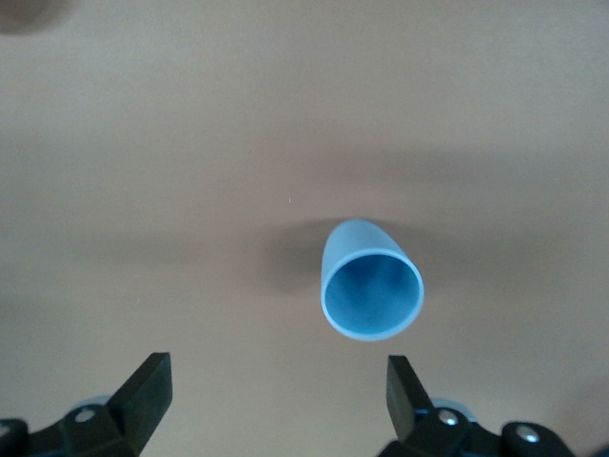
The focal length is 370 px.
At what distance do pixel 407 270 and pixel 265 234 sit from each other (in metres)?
0.145

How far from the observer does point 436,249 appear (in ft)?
1.256

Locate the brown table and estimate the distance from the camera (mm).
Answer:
[189,143], 340 mm

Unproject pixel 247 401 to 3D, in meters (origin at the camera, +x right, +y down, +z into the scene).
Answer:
(-0.073, 0.212, 0.453)

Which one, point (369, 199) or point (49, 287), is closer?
point (369, 199)

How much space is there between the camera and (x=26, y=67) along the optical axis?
12.39 inches

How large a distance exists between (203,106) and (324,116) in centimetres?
11.0

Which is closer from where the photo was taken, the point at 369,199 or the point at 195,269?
the point at 369,199

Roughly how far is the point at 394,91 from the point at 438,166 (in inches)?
3.22

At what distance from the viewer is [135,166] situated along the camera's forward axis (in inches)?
13.64

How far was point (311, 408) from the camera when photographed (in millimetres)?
459

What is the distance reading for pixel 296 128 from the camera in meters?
0.336

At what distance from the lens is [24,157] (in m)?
0.342

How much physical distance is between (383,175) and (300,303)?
0.163 meters

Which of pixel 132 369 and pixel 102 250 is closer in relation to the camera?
pixel 102 250

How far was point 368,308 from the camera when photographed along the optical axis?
325 mm

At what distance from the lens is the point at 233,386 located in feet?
1.456

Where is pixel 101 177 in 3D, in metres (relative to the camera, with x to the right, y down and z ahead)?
(-0.197, -0.050, 0.350)
